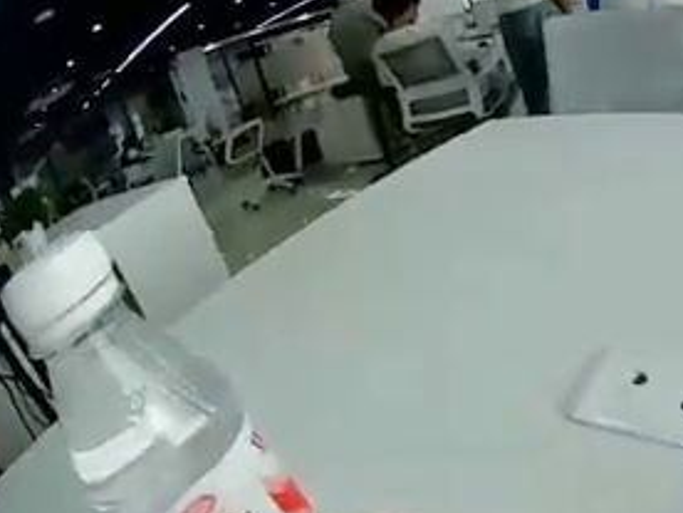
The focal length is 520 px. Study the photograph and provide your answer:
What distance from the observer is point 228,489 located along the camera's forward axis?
0.439 feet

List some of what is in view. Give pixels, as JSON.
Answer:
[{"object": "clear water bottle", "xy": [152, 429]}]

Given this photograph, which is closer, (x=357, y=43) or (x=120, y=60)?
(x=357, y=43)

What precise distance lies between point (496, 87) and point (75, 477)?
9.502 ft

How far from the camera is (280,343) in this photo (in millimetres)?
437

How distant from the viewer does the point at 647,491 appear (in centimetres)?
18.0

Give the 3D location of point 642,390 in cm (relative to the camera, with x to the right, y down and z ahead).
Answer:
(15.5, 6.7, 23.4)

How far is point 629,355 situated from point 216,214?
480.7 centimetres

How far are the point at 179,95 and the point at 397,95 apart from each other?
378.4cm

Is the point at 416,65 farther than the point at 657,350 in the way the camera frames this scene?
Yes

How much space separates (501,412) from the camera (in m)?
0.264

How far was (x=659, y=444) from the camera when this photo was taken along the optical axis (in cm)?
19.9

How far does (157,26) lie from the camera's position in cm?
551.9

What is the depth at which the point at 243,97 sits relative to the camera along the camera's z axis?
5780 millimetres

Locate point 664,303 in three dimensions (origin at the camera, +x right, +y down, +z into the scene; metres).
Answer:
(0.204, 0.025, 0.288)

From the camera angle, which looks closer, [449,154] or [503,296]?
[503,296]

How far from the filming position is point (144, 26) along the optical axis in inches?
216.08

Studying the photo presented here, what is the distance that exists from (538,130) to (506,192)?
281 millimetres
